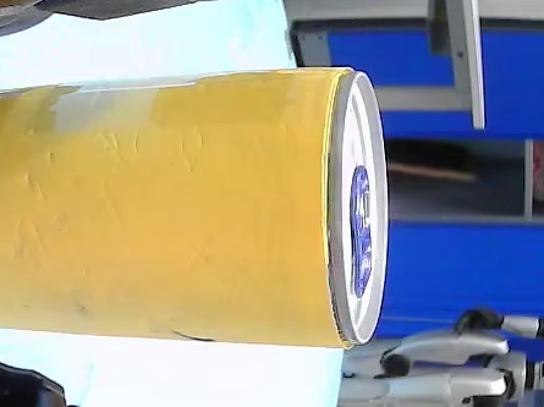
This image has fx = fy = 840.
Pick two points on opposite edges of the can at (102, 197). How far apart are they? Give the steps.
Physical size ≈ 4.9 cm
Endpoints: (102, 87), (102, 334)
Size in pixels = 334 - 87 = 247 px
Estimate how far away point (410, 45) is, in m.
2.510
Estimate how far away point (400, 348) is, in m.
2.390
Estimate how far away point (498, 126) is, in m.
2.542
